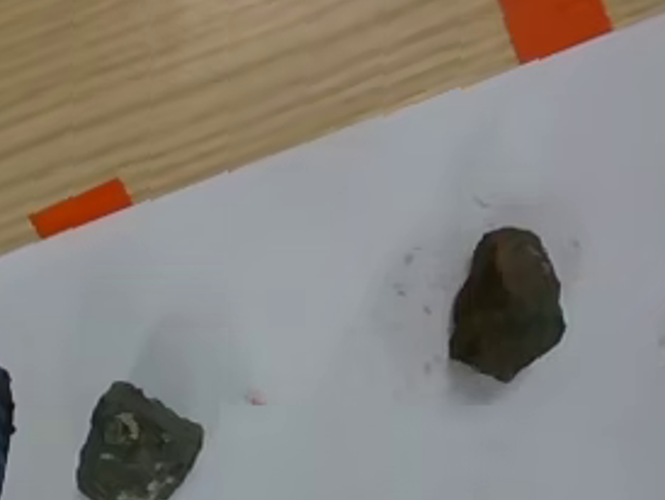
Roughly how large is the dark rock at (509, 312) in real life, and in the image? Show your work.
Real size ≈ 2.7 cm
Endpoints: (485, 371), (540, 242)
Apparent size = √((540 - 485)² + (371 - 242)²) = 140 px
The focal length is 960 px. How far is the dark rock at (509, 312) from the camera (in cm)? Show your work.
Depth = focal length × real size / apparent size = 960 × 2.7 / 140 = 18.5 cm
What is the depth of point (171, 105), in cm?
19.0
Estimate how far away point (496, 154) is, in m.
0.193
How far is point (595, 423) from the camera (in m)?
0.201
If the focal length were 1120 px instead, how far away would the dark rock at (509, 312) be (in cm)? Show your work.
Depth = focal length × real size / apparent size = 1120 × 2.7 / 140 = 21.6 cm
